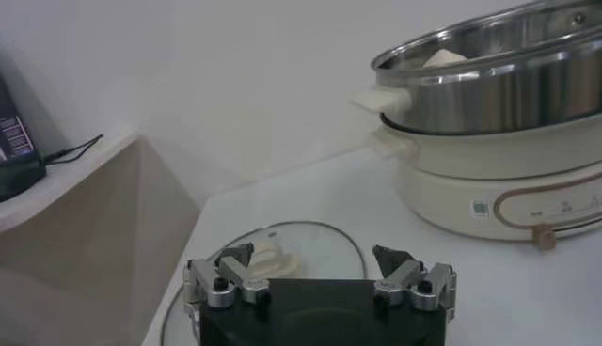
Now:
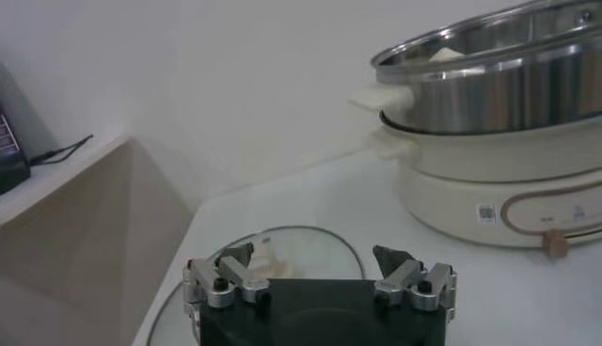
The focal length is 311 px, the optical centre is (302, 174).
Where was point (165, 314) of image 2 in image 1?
[177, 305]
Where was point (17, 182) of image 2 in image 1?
[32, 182]
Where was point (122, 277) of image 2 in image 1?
[131, 272]
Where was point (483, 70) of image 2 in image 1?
[478, 74]
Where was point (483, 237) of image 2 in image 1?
[479, 231]
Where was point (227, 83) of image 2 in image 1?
[232, 83]
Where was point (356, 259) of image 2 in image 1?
[357, 253]
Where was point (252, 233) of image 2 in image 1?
[258, 228]
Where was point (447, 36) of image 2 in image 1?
[444, 37]
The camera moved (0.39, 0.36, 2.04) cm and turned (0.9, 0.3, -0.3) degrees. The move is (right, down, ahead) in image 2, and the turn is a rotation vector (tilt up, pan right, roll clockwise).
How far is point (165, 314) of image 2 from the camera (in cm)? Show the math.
In image 1: (177, 305)
Lens distortion: small
With the camera's turn undone = (177, 305) rotated by (-0.9, -0.3, 0.3) degrees = (174, 310)
Parallax in x = 174 − 165 = 9 px, too small to triangulate
Estimated depth ≈ 43.3 cm
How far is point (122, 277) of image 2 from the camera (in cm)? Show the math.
In image 1: (131, 272)
Lens distortion: small
With the camera's turn undone = (131, 272) rotated by (-0.9, -0.3, 0.3) degrees = (127, 277)
Parallax in x = 127 − 122 = 5 px, too small to triangulate
Estimated depth ≈ 83.7 cm
